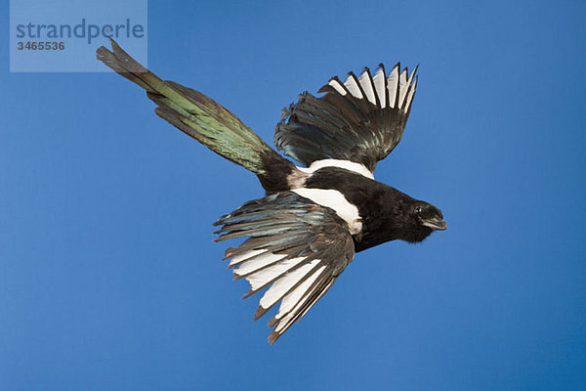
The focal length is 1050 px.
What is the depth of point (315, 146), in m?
1.329
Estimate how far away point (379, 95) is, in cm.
134.6
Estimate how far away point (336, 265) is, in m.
1.075
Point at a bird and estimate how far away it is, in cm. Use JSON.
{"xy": [311, 189], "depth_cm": 121.6}
